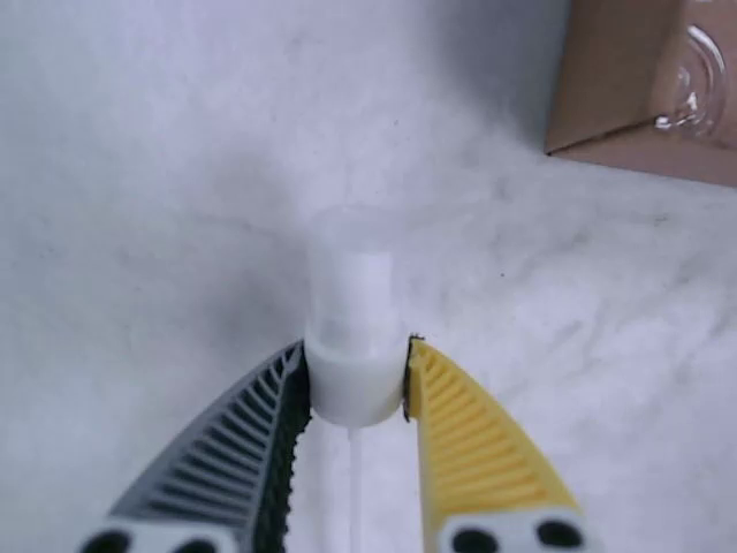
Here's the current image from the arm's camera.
Please report the distance between the lens and the point at (51, 441).
[A] 138.8 cm [B] 30.2 cm [C] 64.7 cm [D] 14.1 cm
D
Given the point at (600, 47) and the point at (237, 249), return the one farther from the camera.
[A] the point at (237, 249) [B] the point at (600, 47)
A
i need the depth for the point at (641, 190)
[A] 27.5 cm [B] 14.6 cm
B
What's the distance to the point at (9, 302) from the camera position?
[A] 27.7 cm [B] 6.8 cm [C] 13.7 cm
C
depth from camera for the point at (370, 204)
[A] 54.4 cm [B] 34.8 cm [C] 14.2 cm [D] 22.2 cm
C
Can you tell how far the point at (369, 464) is from the camera?
[A] 14.8 cm [B] 27.3 cm [C] 8.0 cm [D] 4.3 cm
A
For the log: distance between the point at (237, 249) and the point at (369, 464)?
[A] 7.1 cm [B] 11.6 cm
A
